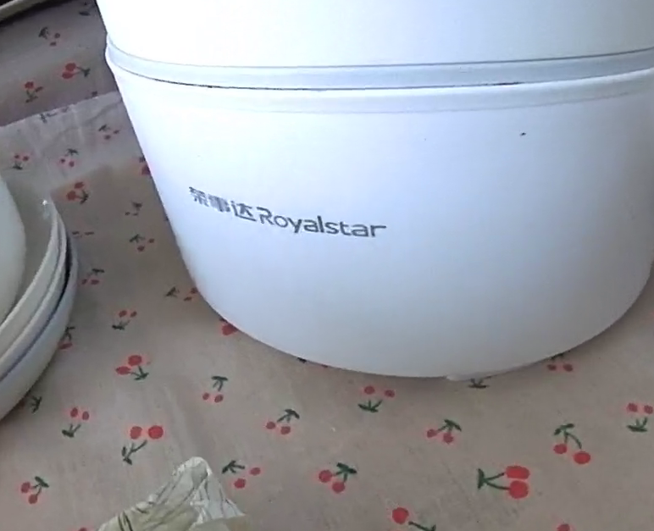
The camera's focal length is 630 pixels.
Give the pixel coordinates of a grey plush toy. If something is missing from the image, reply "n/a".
n/a

distance from camera to the white Royalstar electric pot at (410, 168)? If something is missing from the image, reply "n/a".
Estimated at 16.0 centimeters.

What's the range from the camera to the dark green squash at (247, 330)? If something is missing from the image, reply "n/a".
n/a

How much larger is the depth of the surface at (36, 94) than that of the surface at (258, 163)?
Around 18.3 centimeters, I think.

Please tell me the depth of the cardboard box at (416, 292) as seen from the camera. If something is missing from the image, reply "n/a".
n/a

Let me check the distance from the surface at (323, 155) to the surface at (59, 403).
Close to 15.0 centimeters.

